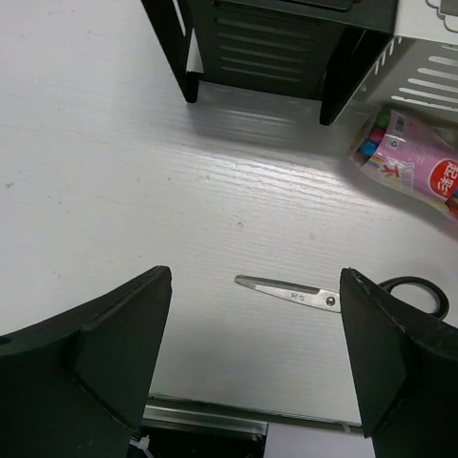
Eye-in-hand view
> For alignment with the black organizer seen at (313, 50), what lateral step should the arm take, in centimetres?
Right 2.9 centimetres
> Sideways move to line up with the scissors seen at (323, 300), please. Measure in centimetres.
Right 4.7 centimetres
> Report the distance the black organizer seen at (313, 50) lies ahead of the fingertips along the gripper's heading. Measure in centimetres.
11.5 centimetres
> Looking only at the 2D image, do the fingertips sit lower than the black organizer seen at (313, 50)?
Yes
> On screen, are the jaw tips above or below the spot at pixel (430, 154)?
Below
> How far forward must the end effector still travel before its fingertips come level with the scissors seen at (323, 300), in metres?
0.056 metres
